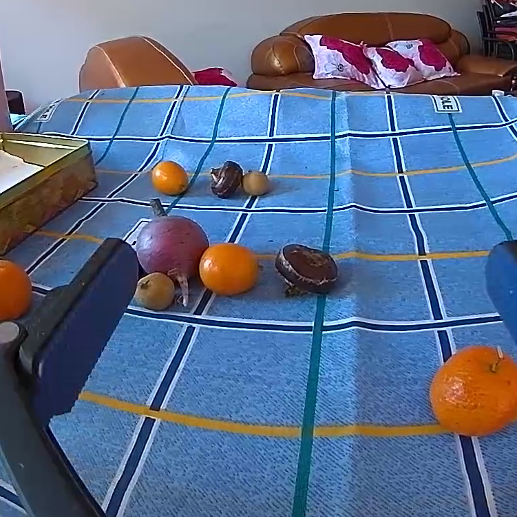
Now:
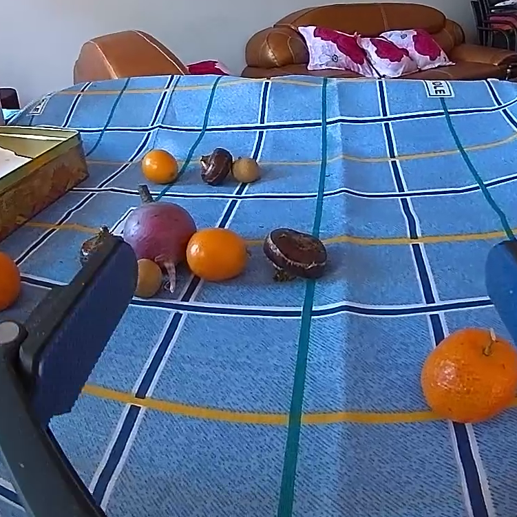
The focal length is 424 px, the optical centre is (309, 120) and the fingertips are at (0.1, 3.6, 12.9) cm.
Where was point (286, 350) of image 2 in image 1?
[297, 364]
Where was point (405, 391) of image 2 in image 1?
[414, 405]
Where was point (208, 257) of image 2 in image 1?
[221, 271]
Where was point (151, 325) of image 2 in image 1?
[163, 337]
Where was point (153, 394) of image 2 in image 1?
[167, 407]
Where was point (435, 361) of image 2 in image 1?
[442, 377]
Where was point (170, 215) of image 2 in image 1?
[182, 229]
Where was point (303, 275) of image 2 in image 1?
[314, 290]
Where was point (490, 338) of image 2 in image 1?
[497, 355]
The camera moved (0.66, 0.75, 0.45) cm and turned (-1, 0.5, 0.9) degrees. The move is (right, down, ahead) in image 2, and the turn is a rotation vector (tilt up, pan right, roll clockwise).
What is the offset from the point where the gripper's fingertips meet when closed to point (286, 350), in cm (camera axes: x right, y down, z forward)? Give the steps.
Same point in image 1: (297, 364)
Lens distortion: too large to triangulate
Depth ≈ 20.8 cm
Right of the camera ≈ -1.3 cm
Down from the camera ≈ 12.6 cm
Offset = (right, down, depth) − fingertips = (-1.3, 12.6, 20.8) − (0.1, 3.6, 12.9) = (-1.4, 9.0, 7.9) cm
If I closed now, would that point be between the fingertips? no
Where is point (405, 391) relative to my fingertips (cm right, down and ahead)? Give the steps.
Same point in image 1: (414, 405)
Lens distortion: too large to triangulate
Depth ≈ 17.6 cm
Right of the camera ≈ 4.8 cm
Down from the camera ≈ 13.5 cm
Offset = (right, down, depth) − fingertips = (4.8, 13.5, 17.6) − (0.1, 3.6, 12.9) = (4.7, 9.9, 4.7) cm
If I closed now, would that point be between the fingertips? no
